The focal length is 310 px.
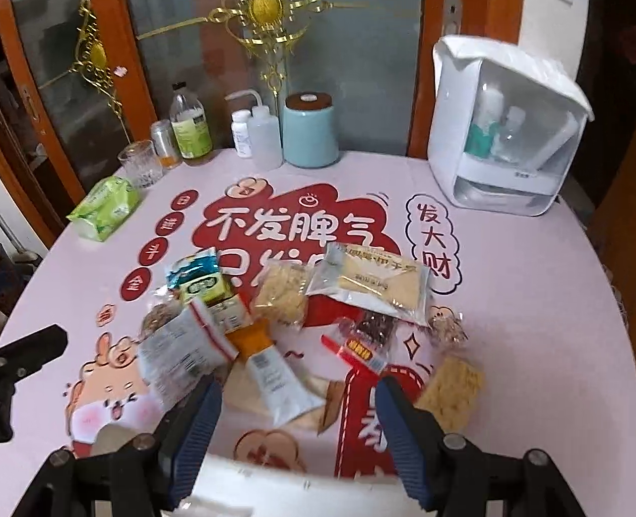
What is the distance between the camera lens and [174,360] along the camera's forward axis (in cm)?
28.5

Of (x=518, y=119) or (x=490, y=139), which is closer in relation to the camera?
(x=518, y=119)

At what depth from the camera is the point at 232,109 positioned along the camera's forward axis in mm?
629

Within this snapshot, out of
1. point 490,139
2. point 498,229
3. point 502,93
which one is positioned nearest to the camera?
point 502,93

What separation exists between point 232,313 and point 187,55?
0.576m

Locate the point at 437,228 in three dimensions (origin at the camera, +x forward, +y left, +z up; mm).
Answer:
(475, -194, 52)

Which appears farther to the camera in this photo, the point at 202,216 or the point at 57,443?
the point at 202,216

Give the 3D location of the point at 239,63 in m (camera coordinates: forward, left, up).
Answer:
(0.545, 0.156, 0.421)

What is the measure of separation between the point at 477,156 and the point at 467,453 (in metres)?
0.470

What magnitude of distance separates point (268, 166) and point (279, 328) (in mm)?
359

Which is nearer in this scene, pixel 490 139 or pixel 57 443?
pixel 57 443

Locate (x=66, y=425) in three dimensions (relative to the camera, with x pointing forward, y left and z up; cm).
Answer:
(25.2, 32.5, -20.4)

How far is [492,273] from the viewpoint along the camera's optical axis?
413mm

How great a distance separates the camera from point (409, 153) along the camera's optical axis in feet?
2.156

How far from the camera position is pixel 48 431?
0.793ft

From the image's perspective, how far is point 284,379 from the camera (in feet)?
0.917

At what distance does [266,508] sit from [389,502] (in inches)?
4.69

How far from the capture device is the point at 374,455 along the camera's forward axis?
257mm

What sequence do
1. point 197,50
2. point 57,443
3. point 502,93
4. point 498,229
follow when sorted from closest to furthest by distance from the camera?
point 57,443
point 502,93
point 498,229
point 197,50

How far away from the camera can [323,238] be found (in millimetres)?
458

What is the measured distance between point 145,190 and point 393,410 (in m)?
0.656

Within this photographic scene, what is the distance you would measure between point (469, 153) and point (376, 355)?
1.120ft

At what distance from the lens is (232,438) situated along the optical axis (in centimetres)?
26.8
